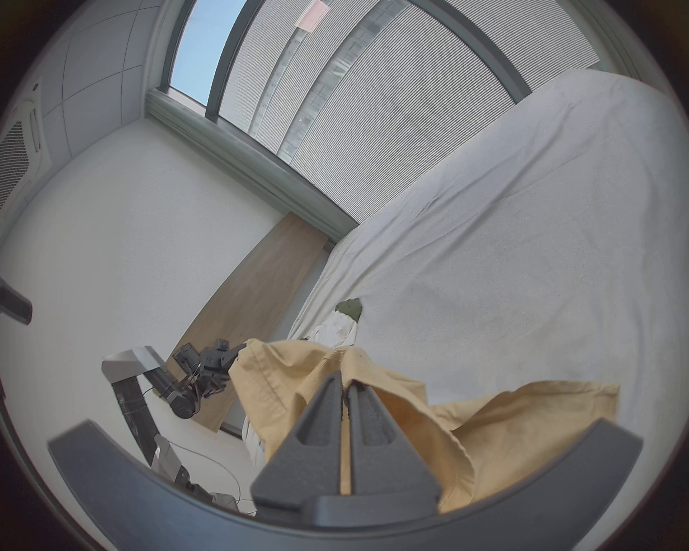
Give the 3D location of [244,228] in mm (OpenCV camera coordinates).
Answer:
(-719, -348, 1233)

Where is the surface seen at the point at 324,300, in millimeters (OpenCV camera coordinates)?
(-91, 116, 891)

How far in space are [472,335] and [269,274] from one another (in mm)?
1131

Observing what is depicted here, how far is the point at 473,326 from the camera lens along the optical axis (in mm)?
247

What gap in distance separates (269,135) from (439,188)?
4.315 ft

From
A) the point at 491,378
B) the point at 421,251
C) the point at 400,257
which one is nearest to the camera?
the point at 491,378

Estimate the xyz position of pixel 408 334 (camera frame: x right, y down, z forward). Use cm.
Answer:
(13.0, 11.7, 35.5)

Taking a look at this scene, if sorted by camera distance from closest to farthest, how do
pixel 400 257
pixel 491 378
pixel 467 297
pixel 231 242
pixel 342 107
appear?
pixel 491 378
pixel 467 297
pixel 400 257
pixel 342 107
pixel 231 242

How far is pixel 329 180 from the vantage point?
129.4 centimetres

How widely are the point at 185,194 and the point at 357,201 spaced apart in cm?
129.0

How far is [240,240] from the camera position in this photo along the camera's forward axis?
1.180 meters

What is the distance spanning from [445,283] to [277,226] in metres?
1.260

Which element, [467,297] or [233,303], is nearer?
[467,297]

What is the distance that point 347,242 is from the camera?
49.01 inches

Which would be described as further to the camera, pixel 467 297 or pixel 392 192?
pixel 392 192

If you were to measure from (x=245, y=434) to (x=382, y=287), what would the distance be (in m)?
0.904

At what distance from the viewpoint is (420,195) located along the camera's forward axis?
0.753 meters

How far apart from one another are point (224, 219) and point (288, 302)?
766 mm

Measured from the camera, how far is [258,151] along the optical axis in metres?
1.206

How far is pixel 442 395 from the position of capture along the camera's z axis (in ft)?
0.719

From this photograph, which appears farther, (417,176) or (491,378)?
(417,176)

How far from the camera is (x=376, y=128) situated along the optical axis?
94.0 centimetres

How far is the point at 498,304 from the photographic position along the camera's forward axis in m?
0.229
